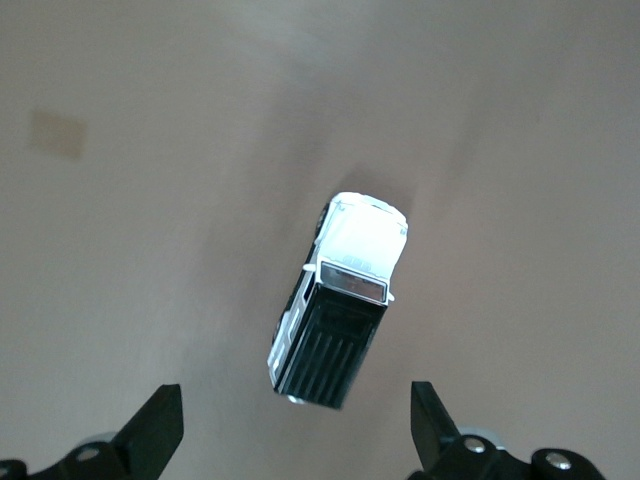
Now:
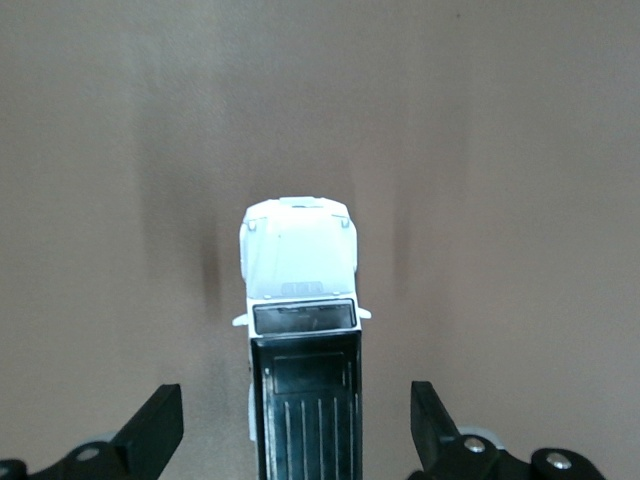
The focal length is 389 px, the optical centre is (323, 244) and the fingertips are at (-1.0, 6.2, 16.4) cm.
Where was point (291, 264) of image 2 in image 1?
[357, 243]
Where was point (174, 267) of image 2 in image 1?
[268, 209]
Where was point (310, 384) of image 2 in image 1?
[341, 327]
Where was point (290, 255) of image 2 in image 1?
[359, 237]
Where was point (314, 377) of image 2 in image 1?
[345, 323]
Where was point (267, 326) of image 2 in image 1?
[327, 278]
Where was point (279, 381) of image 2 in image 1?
[322, 316]
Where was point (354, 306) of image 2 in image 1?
[386, 289]
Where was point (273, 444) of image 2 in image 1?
[300, 354]
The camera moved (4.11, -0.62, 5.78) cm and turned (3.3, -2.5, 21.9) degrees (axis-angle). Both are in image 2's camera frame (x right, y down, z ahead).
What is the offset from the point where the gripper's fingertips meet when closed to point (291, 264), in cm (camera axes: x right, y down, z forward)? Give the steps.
Match in image 1: (357, 243)
Lens distortion: small
Without the rotation = (357, 243) rotated by (-3.3, 2.5, -21.9) degrees = (375, 249)
Shift in x = 375 - 291 = 84 px
Pixels from centre = 375 - 323 = 52 px
Depth = (focal length · move right - pixels from centre · move ahead) / shift = (389 · 4.11 - 52 · 5.78) / 84 = (1598.79 - 300.56) / 84 = 1298.23 / 84 = 15.5 cm
Right of the camera = (x - centre x) · depth / focal length = (291 - 323) · 15.5 / 389 = -1.3 cm
Down from the camera = (y - centre y) · depth / focal length = (264 - 244) · 15.5 / 389 = 0.8 cm
Offset = (right, down, depth) - fingertips = (-1.3, 0.8, 15.5) - (-1.0, 6.2, 16.4) = (-0.3, -5.4, -0.9) cm
Between the fingers? no
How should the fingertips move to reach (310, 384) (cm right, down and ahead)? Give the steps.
Match in image 1: (341, 327)
Lens distortion: small
Without the rotation = (341, 327) rotated by (-3.3, 2.5, -21.9) degrees = (393, 334)
Shift in x = 393 - 310 = 83 px
Pixels from centre = 393 - 323 = 70 px
Depth = (focal length · move right - pixels from centre · move ahead) / shift = (389 · 4.11 - 70 · 5.78) / 83 = (1598.79 - 404.6) / 83 = 1194.19 / 83 = 14.4 cm
Right of the camera = (x - centre x) · depth / focal length = (310 - 323) · 14.4 / 389 = -0.5 cm
Down from the camera = (y - centre y) · depth / focal length = (384 - 244) · 14.4 / 389 = 5.2 cm
Offset = (right, down, depth) - fingertips = (-0.5, 5.2, 14.4) - (-1.0, 6.2, 16.4) = (0.5, -1.0, -2.0) cm
Between the fingers? maybe
